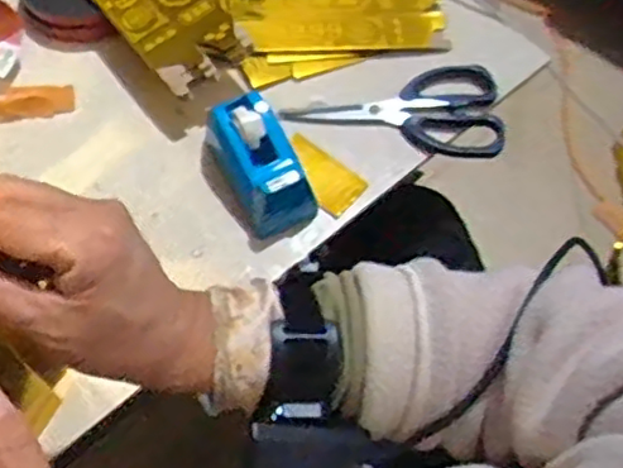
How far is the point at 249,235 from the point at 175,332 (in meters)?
0.233

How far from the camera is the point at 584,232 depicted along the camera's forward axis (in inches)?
48.61

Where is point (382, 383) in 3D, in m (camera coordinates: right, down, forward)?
(0.036, 0.077, 0.399)

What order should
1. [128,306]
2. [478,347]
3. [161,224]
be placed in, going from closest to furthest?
[128,306] < [478,347] < [161,224]

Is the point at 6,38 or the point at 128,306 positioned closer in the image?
the point at 128,306

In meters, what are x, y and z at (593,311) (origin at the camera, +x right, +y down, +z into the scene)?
(0.140, 0.038, 0.390)

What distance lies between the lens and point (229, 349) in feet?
1.247

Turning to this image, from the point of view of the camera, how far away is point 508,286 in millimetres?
424

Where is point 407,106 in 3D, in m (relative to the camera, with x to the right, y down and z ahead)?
(0.083, -0.111, 0.649)

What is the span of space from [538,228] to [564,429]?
93.0 centimetres

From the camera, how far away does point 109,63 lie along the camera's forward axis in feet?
2.177

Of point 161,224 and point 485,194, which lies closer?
point 161,224

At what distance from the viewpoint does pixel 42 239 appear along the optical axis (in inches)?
12.76

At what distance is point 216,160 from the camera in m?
0.608

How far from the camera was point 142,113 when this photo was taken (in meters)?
0.649

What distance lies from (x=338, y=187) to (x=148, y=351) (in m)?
0.310

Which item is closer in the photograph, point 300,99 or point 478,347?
point 478,347

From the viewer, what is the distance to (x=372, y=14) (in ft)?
2.276

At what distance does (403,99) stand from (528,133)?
1.856ft

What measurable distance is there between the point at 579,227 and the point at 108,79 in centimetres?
84.4

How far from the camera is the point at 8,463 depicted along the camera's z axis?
0.317 meters

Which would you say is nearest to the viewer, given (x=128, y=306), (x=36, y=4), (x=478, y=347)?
(x=128, y=306)

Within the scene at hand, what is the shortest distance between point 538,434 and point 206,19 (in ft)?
1.381
